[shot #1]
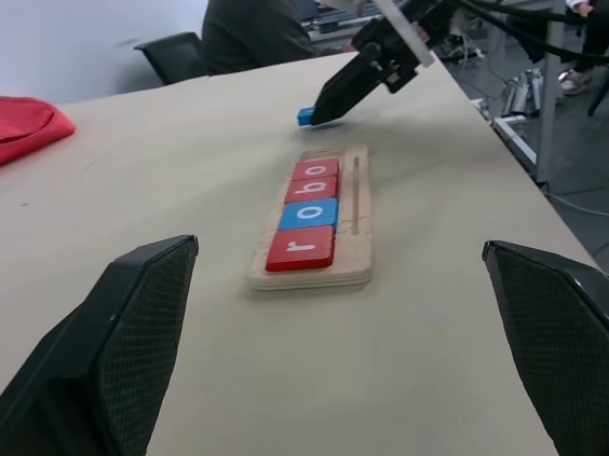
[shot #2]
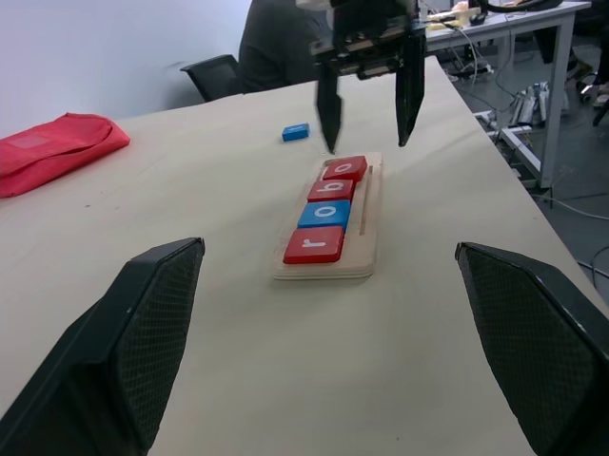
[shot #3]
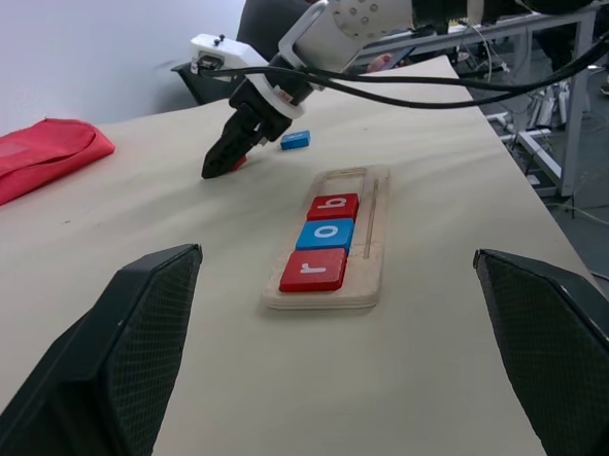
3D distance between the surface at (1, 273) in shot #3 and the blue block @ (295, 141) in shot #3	29cm.
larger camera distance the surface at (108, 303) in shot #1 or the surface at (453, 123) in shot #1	The surface at (453, 123) in shot #1.
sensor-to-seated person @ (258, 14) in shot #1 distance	95cm.
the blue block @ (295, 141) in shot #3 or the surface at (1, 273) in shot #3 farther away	The blue block @ (295, 141) in shot #3.
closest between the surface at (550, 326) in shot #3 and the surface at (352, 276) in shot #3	The surface at (550, 326) in shot #3.
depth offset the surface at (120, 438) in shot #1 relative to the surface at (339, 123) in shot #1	-34cm.
